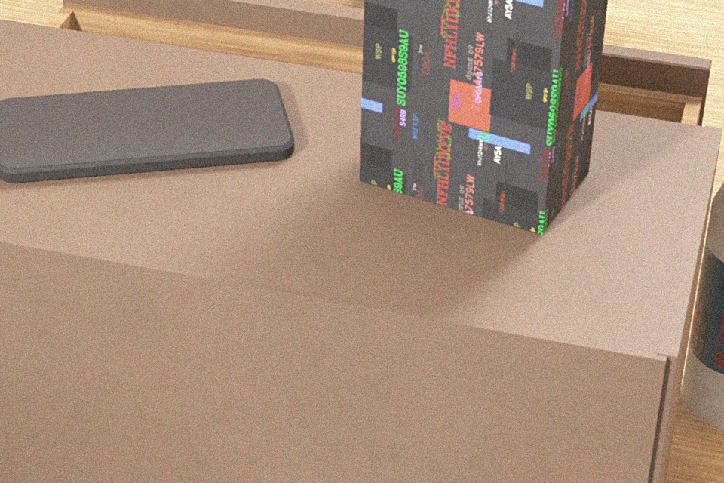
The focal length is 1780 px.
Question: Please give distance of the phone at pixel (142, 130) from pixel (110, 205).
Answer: about 5.6 centimetres

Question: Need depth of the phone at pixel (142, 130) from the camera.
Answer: about 87.0 centimetres

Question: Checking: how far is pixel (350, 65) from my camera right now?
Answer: about 102.0 centimetres

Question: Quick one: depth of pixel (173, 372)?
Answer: about 82.2 centimetres

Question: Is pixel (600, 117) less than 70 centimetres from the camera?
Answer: no

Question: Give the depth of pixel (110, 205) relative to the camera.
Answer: about 83.0 centimetres

